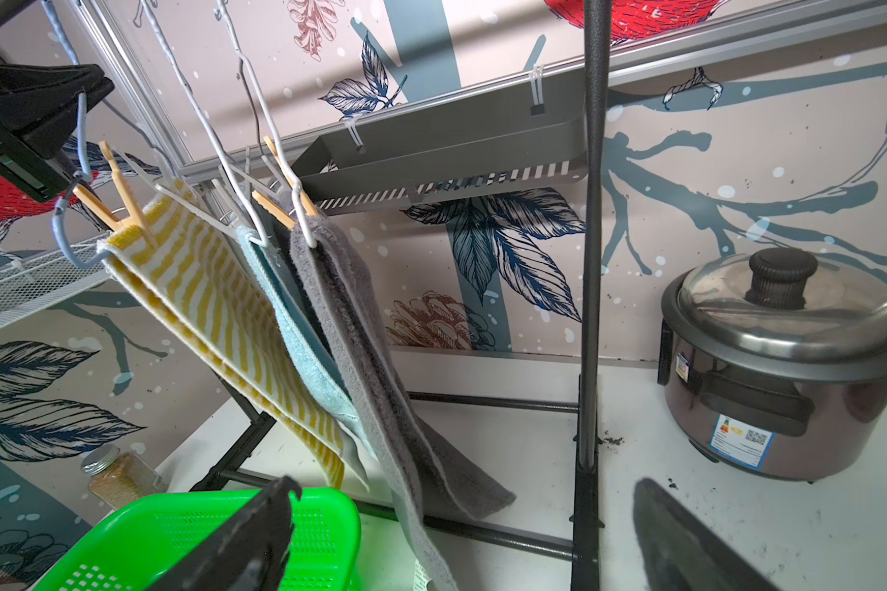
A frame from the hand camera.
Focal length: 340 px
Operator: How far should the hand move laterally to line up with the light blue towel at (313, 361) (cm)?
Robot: Left 12 cm.
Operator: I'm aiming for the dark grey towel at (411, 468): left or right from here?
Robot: Left.
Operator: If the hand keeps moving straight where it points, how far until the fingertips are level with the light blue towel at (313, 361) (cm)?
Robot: 15 cm.
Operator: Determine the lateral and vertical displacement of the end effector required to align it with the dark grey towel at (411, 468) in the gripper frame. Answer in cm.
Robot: Left 4 cm, down 14 cm.
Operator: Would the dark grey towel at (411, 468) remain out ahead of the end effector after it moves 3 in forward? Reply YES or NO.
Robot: YES.
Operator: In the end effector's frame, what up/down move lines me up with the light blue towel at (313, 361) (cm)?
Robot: Down 7 cm.
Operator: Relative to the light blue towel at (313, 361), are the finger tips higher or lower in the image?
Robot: Lower.
